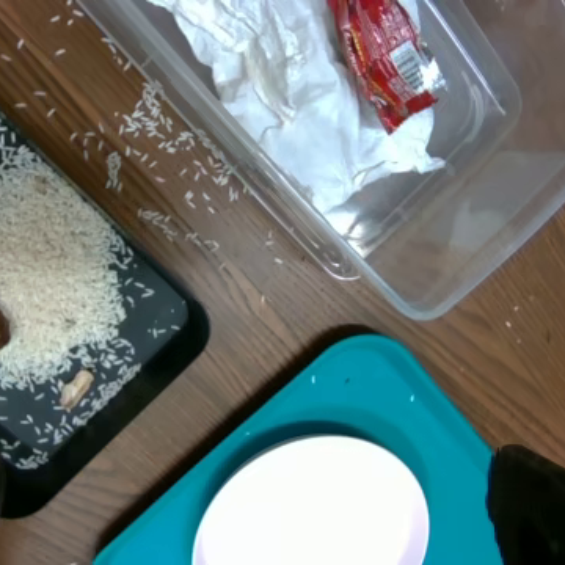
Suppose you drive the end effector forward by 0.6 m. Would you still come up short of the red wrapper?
no
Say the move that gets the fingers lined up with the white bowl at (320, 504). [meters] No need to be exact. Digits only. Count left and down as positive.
-0.05, +0.25
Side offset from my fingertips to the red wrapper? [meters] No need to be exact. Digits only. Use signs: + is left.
-0.09
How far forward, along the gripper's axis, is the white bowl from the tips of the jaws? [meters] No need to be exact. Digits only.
0.21
